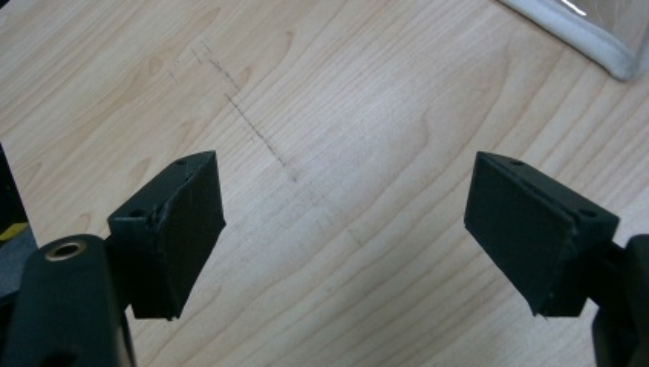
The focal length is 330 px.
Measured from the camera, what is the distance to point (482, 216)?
0.313 feet

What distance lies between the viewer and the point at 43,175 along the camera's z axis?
0.739 feet

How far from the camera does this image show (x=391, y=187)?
158 mm

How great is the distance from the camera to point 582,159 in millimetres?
139

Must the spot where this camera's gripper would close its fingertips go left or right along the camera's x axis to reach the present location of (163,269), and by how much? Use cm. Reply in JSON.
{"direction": "left", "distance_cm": 3.9}

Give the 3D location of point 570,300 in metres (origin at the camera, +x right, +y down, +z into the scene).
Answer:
(0.054, 0.026, 0.072)

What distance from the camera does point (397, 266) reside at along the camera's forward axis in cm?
14.7

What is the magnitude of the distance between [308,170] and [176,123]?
0.312ft

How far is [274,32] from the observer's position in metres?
0.20

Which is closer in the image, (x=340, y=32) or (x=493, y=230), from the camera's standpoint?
(x=493, y=230)

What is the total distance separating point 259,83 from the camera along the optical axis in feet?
0.65

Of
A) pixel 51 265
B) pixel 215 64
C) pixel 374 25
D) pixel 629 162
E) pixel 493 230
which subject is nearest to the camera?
pixel 51 265

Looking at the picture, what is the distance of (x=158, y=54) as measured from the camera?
0.744 feet

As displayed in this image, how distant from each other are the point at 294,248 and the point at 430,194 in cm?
6.9

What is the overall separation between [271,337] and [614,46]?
0.655ft

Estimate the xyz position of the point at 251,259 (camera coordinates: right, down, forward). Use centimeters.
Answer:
(-3.7, 3.8, 16.7)

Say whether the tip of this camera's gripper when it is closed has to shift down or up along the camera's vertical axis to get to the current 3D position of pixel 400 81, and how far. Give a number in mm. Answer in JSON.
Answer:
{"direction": "up", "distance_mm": 48}

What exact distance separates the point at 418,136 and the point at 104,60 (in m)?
0.23

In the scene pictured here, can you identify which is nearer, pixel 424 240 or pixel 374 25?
pixel 424 240

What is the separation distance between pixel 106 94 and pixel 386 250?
218 mm

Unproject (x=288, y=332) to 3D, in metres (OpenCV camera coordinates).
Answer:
(-0.017, 0.069, 0.152)

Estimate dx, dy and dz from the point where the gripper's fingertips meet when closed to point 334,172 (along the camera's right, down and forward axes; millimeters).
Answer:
(0, -1, 60)

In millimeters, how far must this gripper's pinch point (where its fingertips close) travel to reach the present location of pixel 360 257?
61

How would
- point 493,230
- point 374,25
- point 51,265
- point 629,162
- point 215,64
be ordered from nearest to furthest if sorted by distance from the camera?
point 51,265
point 493,230
point 629,162
point 374,25
point 215,64

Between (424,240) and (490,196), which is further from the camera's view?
(424,240)

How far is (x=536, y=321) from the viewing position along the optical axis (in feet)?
0.42

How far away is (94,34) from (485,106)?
281mm
